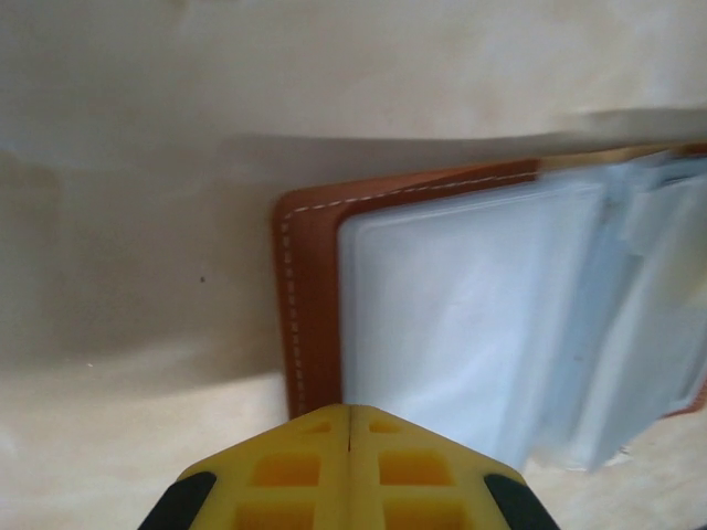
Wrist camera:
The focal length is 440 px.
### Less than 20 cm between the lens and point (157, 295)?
Yes.

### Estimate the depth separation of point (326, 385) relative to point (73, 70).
The front-to-back separation from point (73, 70) back to point (326, 385) is 3.6 cm.

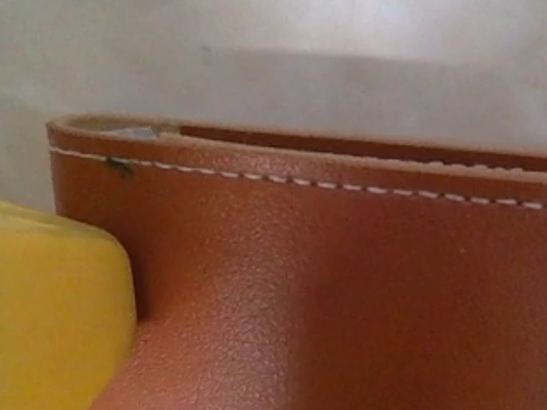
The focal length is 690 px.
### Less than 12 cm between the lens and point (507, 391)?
Yes.

